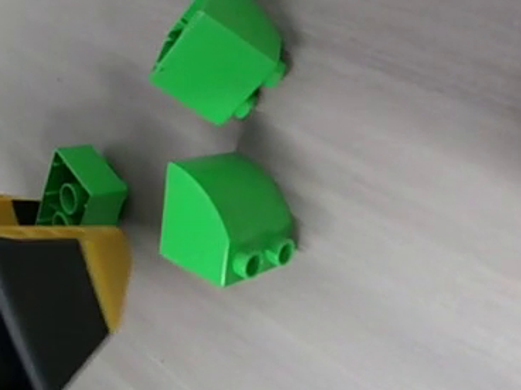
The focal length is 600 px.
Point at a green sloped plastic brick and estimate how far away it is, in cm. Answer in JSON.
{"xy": [227, 216], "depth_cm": 17.2}
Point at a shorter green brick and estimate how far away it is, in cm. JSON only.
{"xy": [85, 192], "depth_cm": 23.1}
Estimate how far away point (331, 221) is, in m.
0.184
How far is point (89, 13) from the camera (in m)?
0.248
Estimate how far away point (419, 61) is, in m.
0.163
